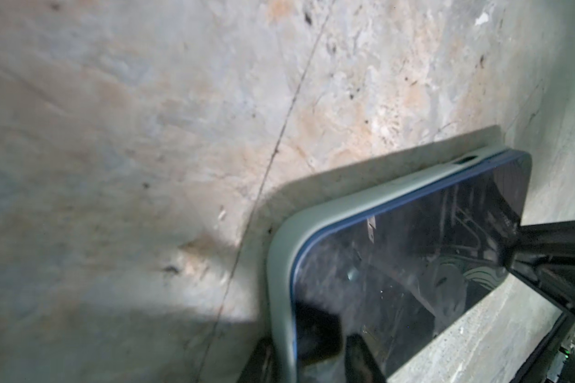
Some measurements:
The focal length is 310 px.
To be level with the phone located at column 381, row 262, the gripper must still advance 1.5 cm.
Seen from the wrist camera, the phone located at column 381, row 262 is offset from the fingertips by 2.4 cm right.
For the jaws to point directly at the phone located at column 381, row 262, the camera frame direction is up.
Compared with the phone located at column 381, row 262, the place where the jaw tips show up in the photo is lower.
